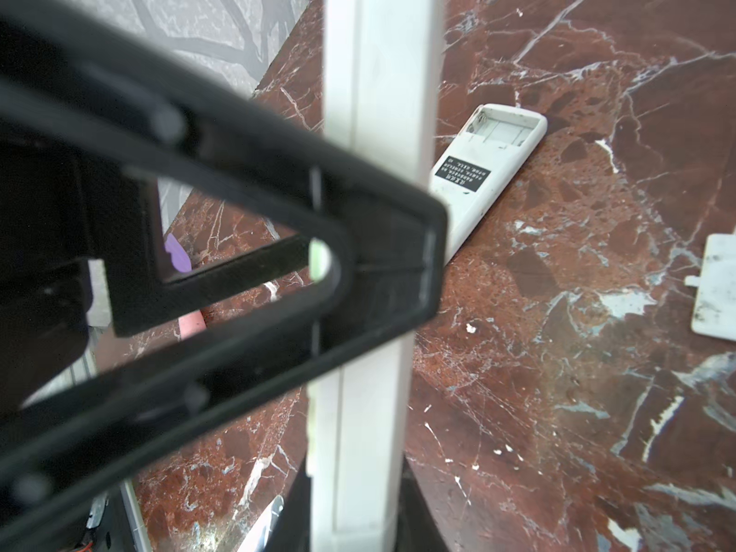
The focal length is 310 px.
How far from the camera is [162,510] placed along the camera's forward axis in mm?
270

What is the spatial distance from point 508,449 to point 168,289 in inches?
7.01

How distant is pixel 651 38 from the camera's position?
0.720 feet

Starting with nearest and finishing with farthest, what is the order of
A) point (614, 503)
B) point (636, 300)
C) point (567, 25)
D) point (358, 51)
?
point (358, 51)
point (614, 503)
point (636, 300)
point (567, 25)

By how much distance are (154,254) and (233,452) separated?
9.02 inches

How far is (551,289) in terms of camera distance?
7.50 inches

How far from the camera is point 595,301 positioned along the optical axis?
0.584 ft

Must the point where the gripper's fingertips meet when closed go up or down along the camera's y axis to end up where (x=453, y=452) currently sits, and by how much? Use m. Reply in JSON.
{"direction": "down", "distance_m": 0.044}

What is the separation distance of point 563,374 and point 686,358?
4.9 centimetres

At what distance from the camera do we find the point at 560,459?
0.16m

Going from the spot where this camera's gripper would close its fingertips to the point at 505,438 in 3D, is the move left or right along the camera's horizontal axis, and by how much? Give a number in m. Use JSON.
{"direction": "right", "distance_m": 0.081}

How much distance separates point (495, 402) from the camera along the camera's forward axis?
0.18m

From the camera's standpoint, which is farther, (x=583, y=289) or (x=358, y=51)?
(x=583, y=289)

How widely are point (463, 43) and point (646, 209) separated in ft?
0.73

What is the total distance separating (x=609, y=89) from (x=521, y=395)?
0.20 metres

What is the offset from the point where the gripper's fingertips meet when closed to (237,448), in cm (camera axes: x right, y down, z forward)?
(-10.4, 8.5, 16.2)

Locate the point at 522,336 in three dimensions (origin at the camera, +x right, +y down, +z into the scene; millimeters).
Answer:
(90, 33, 188)

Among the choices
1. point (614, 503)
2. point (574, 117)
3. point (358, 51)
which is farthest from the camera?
point (574, 117)

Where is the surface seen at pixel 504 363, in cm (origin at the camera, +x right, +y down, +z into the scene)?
(7.9, 4.8, 18.7)

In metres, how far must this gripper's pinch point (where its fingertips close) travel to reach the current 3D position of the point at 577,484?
0.13

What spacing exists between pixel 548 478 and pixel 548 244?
0.12m

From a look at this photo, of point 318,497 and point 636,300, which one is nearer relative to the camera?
point 318,497

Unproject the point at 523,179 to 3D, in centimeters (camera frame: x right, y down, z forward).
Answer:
(10.8, -6.4, 22.6)

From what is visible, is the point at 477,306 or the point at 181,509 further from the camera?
the point at 181,509

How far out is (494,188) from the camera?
0.22 m

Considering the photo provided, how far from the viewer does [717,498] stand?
0.439ft

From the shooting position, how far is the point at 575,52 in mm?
244
